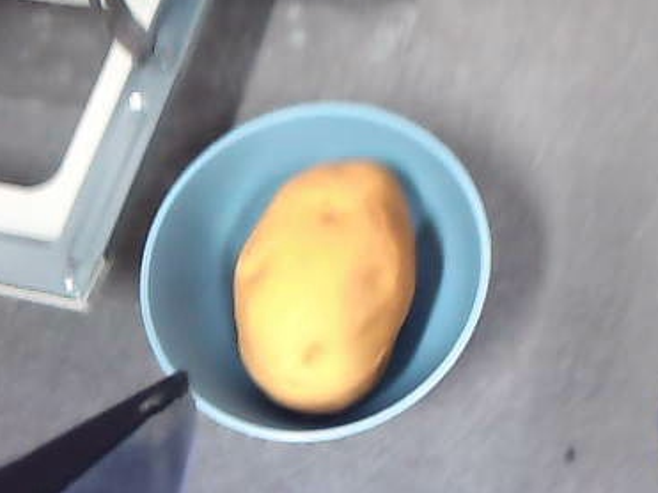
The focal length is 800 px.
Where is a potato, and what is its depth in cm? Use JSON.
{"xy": [329, 281], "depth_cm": 26.7}
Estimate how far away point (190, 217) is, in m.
0.298
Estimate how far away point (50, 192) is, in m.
0.318
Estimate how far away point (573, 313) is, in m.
0.313
